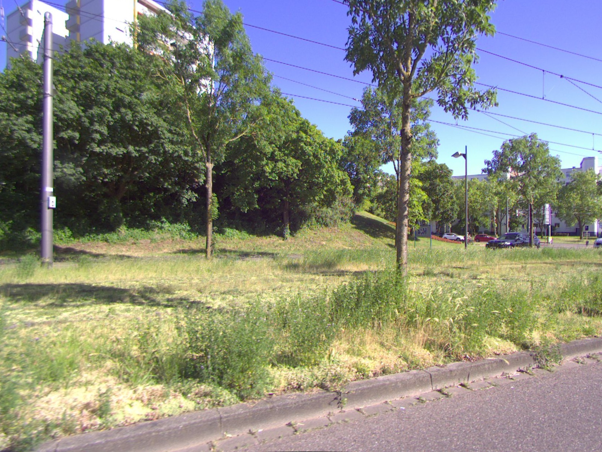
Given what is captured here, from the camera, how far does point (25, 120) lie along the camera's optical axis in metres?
18.9

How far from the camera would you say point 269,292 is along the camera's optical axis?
25.6ft

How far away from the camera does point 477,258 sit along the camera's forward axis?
1603 cm

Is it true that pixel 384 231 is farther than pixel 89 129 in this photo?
Yes

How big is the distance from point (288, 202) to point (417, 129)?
26.0 meters

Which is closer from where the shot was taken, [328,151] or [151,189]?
[328,151]

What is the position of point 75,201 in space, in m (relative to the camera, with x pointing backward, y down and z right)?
(-25.76, -1.58, -15.46)

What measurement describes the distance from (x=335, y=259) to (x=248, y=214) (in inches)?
757

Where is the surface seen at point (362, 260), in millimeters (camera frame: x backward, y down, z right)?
(-14210, 1275, 2374)

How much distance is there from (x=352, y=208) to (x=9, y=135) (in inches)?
1224

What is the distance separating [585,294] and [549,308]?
114 centimetres

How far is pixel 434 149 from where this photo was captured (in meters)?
19.7

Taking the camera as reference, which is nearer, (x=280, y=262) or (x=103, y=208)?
(x=280, y=262)

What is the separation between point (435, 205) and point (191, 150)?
986 inches

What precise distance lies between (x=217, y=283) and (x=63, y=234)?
19334 millimetres

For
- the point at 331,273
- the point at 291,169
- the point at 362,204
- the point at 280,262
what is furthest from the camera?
the point at 362,204

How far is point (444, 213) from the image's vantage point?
3807 cm

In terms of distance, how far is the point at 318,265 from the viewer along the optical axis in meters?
12.9

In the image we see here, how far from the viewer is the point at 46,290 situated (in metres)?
7.95

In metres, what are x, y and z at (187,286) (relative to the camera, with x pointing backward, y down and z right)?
(-8.22, 1.27, -2.49)

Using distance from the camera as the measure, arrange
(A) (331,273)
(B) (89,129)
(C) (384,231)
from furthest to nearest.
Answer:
(C) (384,231) → (B) (89,129) → (A) (331,273)

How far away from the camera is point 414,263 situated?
47.0ft

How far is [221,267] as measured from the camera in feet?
38.9
